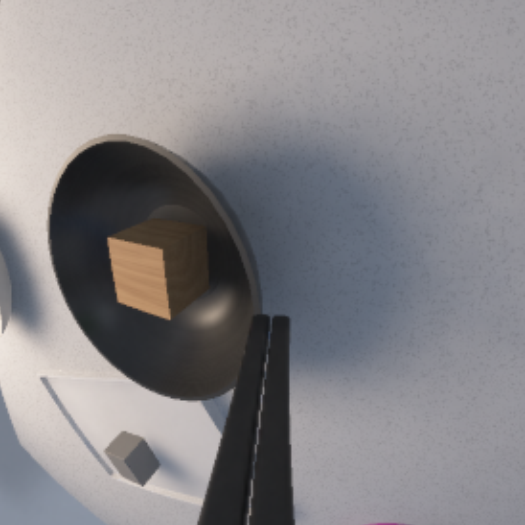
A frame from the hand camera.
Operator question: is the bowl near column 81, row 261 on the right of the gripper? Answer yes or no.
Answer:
no
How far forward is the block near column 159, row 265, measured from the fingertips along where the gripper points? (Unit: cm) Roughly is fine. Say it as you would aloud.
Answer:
four centimetres
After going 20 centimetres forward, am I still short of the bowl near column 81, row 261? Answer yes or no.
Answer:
no
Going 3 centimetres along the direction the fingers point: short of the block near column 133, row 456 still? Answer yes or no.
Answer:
yes
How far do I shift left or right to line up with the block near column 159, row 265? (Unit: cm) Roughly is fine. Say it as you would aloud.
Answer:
left by six centimetres
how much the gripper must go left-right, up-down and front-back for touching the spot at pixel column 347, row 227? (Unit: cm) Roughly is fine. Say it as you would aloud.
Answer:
right by three centimetres, up by two centimetres, forward by five centimetres
